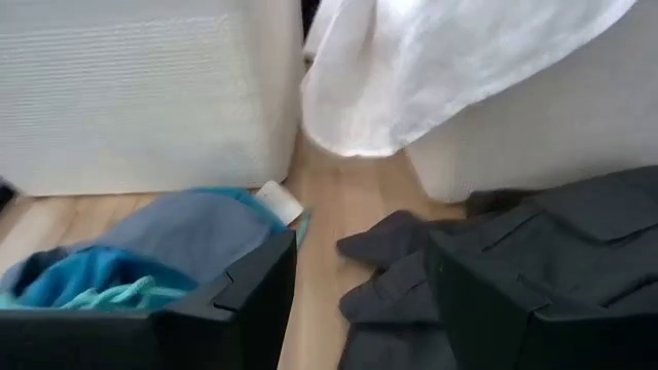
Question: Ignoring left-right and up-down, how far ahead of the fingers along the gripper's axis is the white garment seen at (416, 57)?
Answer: 13.0 cm ahead.

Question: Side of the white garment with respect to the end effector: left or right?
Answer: Easy: right.

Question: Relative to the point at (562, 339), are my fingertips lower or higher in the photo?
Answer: The fingertips are higher in the photo.

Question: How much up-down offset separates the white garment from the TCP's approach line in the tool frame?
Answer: Looks like 6.2 cm up.

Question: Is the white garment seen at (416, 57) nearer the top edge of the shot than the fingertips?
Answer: Yes.

